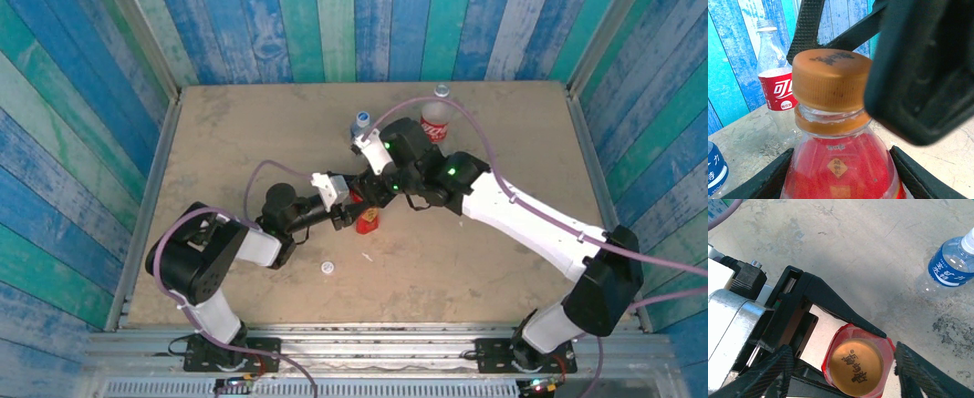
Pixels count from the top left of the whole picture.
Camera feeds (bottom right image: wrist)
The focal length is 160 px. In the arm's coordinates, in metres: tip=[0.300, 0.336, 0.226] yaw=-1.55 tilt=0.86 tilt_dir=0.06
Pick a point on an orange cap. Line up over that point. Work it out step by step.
Orange cap: at (857, 366)
Spot straight below the gripper: (843, 353)
Offset right in the image ≈ 0.008 m
Offset up in the image ≈ -0.008 m
Image right, in the arm's axes = (cos(yaw), sin(yaw)) = (cos(-1.55), sin(-1.55)) = (0.021, -1.000)
Image up, in the arm's axes = (-sin(yaw), cos(yaw)) = (1.000, 0.021)
Move = offset right × image right + offset up × image up = 0.008 × (0.021, -1.000) + (-0.008) × (1.000, 0.021) = (-0.008, -0.008) m
Target = tip + move = (0.300, 0.336) + (-0.008, -0.008) = (0.292, 0.328) m
Length of the move = √((-0.008)² + (-0.008)²) = 0.011 m
Already lined up (within 0.02 m)? 0.011 < 0.02, so yes
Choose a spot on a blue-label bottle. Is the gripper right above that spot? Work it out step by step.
Blue-label bottle: at (951, 266)
Spot straight below the gripper: (843, 353)
Offset right in the image ≈ 0.141 m
Offset up in the image ≈ 0.115 m
Image right, in the arm's axes = (cos(yaw), sin(yaw)) = (cos(-1.55), sin(-1.55)) = (0.021, -1.000)
Image up, in the arm's axes = (-sin(yaw), cos(yaw)) = (1.000, 0.021)
Move = offset right × image right + offset up × image up = 0.141 × (0.021, -1.000) + 0.115 × (1.000, 0.021) = (0.118, -0.139) m
Target = tip + move = (0.300, 0.336) + (0.118, -0.139) = (0.418, 0.197) m
Length of the move = √(0.118² + (-0.139)²) = 0.182 m
Lined up (within 0.02 m)? 0.182 ≥ 0.02, so no
